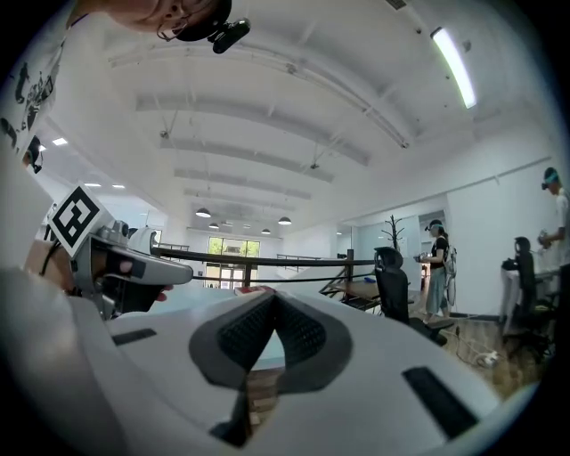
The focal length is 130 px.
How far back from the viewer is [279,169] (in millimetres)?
4167

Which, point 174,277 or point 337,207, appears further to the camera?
point 337,207

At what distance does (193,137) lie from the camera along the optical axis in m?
2.707

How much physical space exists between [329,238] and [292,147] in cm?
326.3

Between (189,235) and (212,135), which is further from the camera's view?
(189,235)

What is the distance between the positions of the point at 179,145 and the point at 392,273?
468.2cm

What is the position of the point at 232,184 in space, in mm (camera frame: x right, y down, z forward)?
(-1712, -1551, 4675)

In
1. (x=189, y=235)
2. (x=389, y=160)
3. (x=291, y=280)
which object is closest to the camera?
(x=291, y=280)

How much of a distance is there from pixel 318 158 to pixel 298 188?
8.571ft

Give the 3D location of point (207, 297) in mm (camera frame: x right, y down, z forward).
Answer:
(-477, 467, 765)

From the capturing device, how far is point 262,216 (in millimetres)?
6841

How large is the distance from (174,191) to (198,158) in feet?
6.252

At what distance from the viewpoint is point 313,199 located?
570.5 centimetres

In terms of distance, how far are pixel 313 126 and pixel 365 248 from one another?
4.785 metres

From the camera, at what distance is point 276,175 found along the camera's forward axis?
176.92 inches

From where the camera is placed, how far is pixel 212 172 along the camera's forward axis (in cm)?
427.0

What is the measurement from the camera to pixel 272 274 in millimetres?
6772

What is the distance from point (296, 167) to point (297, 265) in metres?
3.484

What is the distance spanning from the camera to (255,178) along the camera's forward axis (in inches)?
187.00

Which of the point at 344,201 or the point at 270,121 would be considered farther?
the point at 344,201

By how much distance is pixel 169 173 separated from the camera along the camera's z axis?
145.03 inches

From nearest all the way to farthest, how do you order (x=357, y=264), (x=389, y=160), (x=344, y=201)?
(x=357, y=264), (x=389, y=160), (x=344, y=201)

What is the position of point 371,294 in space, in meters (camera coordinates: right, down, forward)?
(0.847, 0.619, 1.020)
